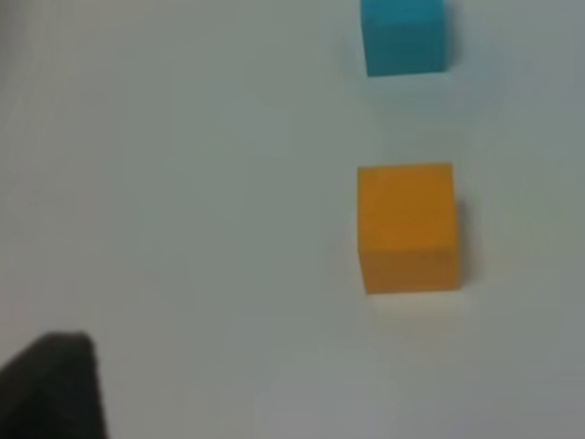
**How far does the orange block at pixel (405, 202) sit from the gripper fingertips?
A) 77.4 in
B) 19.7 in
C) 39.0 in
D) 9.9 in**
D

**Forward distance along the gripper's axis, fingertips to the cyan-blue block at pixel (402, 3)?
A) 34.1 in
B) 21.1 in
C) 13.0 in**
C

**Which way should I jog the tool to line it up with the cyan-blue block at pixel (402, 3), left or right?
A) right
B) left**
A

